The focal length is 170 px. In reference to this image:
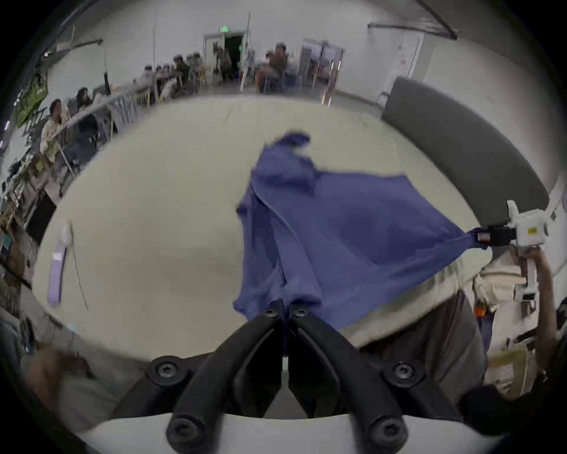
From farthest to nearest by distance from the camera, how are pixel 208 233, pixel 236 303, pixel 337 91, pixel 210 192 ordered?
pixel 337 91
pixel 210 192
pixel 208 233
pixel 236 303

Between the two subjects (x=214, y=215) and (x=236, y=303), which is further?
(x=214, y=215)

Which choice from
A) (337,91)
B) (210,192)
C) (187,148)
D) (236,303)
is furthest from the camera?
(337,91)

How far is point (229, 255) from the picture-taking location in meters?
0.271

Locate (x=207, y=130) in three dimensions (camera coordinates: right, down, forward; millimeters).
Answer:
(-299, -380, 543)

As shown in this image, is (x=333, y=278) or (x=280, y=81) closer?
(x=333, y=278)

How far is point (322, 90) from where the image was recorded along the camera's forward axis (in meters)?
4.984

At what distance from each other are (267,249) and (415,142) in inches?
53.40

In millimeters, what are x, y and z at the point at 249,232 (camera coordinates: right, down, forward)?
(-63, 8, 300)

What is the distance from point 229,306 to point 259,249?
10.7 cm

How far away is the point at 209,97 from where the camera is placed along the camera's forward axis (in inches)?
106.27

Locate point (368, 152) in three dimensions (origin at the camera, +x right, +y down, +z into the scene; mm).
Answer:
(350, -308, 595)

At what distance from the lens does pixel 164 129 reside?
54.5 centimetres

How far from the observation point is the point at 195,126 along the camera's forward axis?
1.851 feet

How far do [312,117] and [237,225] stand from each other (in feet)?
2.583

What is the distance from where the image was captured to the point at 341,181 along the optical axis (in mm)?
417

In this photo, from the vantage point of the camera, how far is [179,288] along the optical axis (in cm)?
22.5

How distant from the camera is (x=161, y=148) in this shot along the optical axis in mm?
449

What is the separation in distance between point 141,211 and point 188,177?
0.471ft

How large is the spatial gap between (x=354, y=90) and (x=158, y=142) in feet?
26.668

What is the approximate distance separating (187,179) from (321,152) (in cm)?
42.0

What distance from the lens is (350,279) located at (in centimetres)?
26.4

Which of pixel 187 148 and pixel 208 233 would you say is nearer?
pixel 208 233
